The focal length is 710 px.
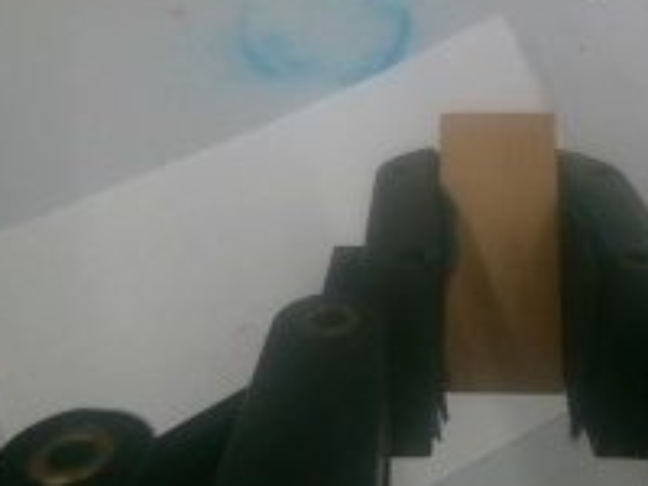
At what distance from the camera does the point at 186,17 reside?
0.675 ft

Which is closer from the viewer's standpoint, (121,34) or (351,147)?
(351,147)

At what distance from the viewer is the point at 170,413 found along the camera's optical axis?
0.170m

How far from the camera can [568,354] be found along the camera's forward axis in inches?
3.47

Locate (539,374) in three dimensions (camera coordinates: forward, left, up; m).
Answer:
(0.092, -0.029, -0.017)

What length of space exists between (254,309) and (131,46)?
0.085m

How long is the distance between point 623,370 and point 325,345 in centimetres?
3.4

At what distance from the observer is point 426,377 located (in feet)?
0.261

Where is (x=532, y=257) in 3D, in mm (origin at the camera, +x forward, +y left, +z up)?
(93, -29, -2)

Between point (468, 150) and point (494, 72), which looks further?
point (494, 72)

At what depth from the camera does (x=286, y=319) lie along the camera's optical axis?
0.075m

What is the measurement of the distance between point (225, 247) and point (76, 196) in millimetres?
42

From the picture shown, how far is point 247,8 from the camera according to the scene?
0.205 meters

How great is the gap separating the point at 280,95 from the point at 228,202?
3.3cm

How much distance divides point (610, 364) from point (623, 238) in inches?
0.58

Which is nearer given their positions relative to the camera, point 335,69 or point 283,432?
point 283,432

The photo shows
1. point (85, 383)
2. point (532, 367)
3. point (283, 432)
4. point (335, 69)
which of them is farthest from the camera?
point (335, 69)

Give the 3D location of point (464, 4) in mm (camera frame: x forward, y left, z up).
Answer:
(197, -41, 69)

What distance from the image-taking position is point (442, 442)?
15.9 centimetres

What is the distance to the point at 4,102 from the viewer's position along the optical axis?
7.99 inches

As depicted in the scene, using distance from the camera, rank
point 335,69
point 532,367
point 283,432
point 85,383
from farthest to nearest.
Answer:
point 335,69 > point 85,383 > point 532,367 > point 283,432

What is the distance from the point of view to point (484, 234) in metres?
0.095

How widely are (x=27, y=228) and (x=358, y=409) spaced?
14.9 centimetres
